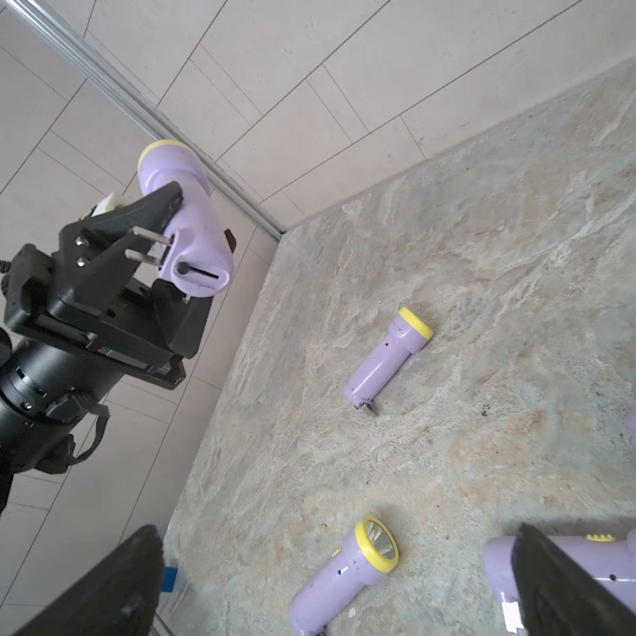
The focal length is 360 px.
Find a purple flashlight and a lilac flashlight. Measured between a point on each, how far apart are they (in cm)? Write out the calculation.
Purple flashlight: pixel (409, 334), depth ≈ 40.0 cm
Lilac flashlight: pixel (364, 559), depth ≈ 31.5 cm
Gap in the image plane ≈ 19.5 cm
Depth gap = 40.0 - 31.5 = 8.5 cm
Total distance = sqrt(gap in the image plane^2 + depth gap^2) = sqrt(19.5^2 + 8.5^2) = 21.3 cm
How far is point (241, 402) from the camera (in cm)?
64.7
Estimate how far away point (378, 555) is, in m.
0.314
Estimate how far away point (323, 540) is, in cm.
40.2
